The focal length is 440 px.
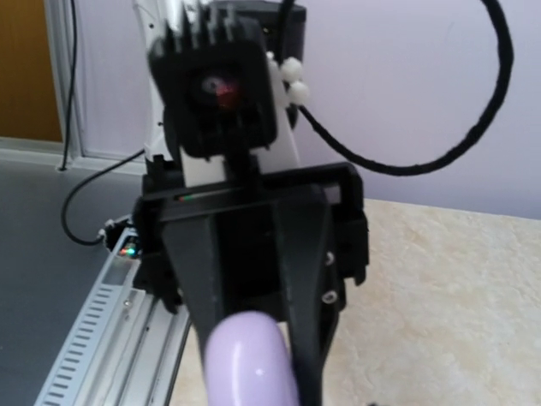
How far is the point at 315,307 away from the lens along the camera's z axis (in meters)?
0.138

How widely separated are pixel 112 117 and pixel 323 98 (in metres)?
0.372

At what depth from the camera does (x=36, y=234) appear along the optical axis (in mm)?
591

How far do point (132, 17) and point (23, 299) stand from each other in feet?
1.476

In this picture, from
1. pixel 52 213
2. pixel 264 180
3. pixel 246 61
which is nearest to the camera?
pixel 246 61

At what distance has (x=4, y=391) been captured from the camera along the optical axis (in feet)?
1.271

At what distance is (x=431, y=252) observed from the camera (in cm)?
63.8

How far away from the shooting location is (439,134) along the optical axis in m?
0.716

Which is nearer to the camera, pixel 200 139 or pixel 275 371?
pixel 275 371

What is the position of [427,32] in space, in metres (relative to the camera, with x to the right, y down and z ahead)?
(0.240, -0.259, 0.621)

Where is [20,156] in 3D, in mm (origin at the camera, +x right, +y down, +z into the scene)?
(-473, -89, 757)

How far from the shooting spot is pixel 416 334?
1.657ft

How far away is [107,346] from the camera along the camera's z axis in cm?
45.1

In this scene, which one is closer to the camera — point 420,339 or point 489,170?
point 420,339

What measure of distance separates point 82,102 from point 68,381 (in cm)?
50.2

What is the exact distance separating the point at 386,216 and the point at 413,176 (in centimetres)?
11.7

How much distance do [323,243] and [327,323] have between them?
0.155ft

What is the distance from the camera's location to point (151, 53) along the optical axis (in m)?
0.120

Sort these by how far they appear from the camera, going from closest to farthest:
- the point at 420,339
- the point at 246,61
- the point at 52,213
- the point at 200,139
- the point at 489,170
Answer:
the point at 246,61, the point at 200,139, the point at 420,339, the point at 52,213, the point at 489,170

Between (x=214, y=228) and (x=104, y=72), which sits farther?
(x=104, y=72)

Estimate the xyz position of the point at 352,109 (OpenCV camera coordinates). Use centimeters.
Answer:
(13.4, -15.4, 70.4)

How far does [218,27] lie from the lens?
0.118 meters

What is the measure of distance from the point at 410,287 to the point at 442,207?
28.6 centimetres
